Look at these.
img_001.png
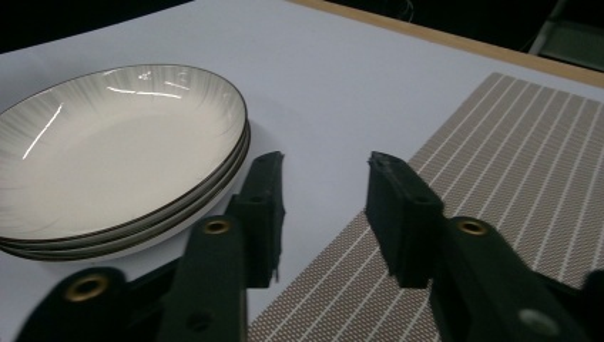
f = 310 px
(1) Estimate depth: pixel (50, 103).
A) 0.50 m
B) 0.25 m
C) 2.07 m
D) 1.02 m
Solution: B
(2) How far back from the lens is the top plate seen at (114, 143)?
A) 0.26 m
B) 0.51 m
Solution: A
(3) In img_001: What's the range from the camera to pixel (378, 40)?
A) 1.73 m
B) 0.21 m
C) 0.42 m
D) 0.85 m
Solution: C
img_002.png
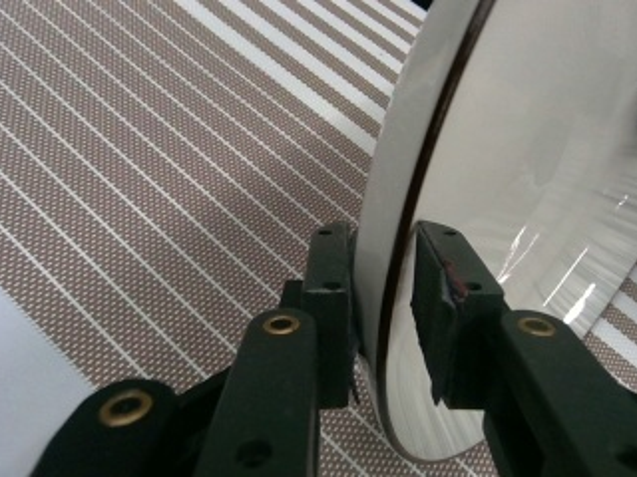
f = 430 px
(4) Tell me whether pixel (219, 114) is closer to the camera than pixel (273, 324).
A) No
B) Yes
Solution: A
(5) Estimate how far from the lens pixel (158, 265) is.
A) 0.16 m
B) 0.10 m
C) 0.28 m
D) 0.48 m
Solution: A
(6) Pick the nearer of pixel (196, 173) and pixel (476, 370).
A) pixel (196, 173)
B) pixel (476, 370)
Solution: B
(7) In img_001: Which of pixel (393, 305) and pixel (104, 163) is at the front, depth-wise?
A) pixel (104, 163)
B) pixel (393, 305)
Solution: B
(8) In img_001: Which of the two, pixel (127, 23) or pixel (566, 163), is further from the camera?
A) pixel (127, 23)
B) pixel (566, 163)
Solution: A
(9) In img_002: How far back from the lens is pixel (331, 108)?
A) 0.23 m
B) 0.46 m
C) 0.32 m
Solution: A
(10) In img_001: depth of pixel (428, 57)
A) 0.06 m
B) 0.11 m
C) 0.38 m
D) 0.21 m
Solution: C
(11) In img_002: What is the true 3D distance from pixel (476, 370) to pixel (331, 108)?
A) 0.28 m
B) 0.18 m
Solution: B
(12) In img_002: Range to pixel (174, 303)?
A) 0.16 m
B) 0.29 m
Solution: A
